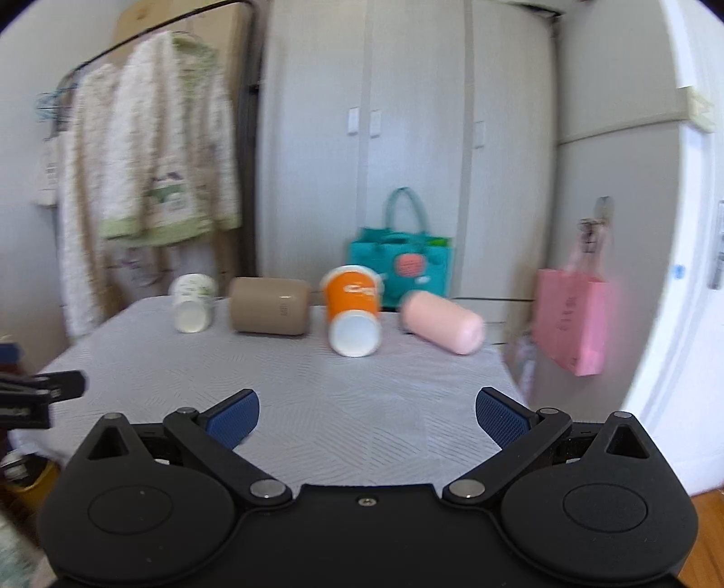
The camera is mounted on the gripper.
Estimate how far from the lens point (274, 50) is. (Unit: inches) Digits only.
33.4
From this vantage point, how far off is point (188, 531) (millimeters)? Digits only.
41
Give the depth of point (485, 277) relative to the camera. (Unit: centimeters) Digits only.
117.0
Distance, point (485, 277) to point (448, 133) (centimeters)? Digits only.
52.8
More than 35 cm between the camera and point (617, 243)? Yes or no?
Yes.
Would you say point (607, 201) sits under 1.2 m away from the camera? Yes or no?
Yes.
